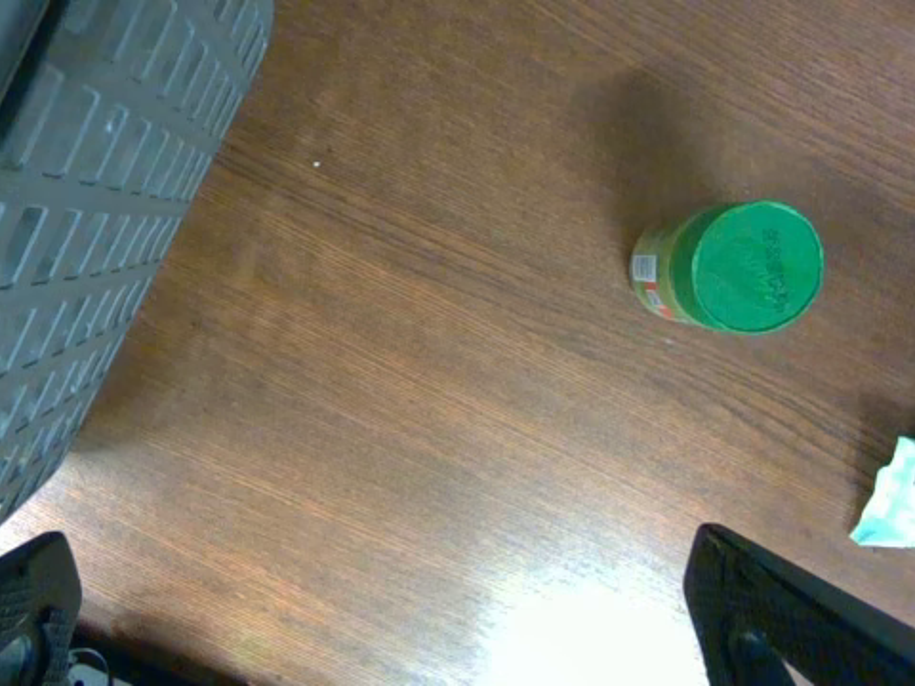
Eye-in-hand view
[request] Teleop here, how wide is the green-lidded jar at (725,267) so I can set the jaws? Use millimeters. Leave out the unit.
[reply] 63
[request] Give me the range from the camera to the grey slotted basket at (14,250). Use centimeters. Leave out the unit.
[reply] 18.3
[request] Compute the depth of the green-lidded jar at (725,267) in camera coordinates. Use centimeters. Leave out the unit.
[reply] 30.4
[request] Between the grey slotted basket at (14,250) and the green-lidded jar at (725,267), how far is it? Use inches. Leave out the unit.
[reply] 11.9
